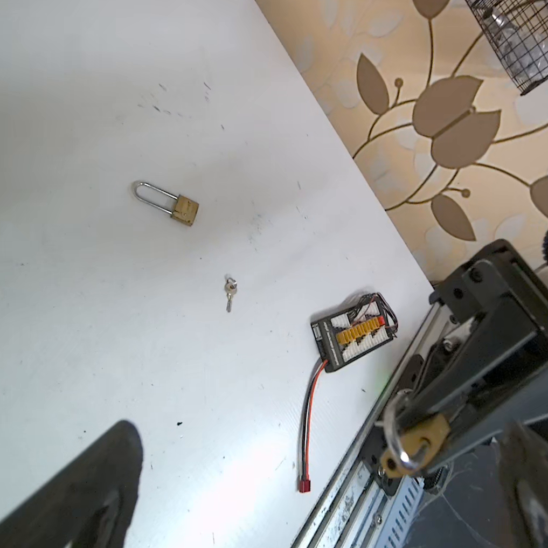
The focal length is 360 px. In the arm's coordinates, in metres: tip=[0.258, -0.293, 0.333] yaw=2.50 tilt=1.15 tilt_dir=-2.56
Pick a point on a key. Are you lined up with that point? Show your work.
Key: pixel (230, 295)
Going straight down, the gripper lands at: (89, 474)
Error right in the image ≈ 0.099 m
Error up in the image ≈ 0.175 m
Image right, in the arm's axes = (cos(yaw), sin(yaw)) = (cos(2.50), sin(2.50)) = (-0.801, 0.598)
Image up, in the arm's axes = (-sin(yaw), cos(yaw)) = (-0.598, -0.801)
Move = error right × image right + error up × image up = 0.099 × (-0.801, 0.598) + 0.175 × (-0.598, -0.801) = (-0.184, -0.081) m
New position = tip + move = (0.258, -0.293) + (-0.184, -0.081) = (0.074, -0.374) m
Distance to move = √((-0.184)² + (-0.081)²) = 0.201 m
Lined up (within 0.02 m)? 0.201 ≥ 0.02, so no
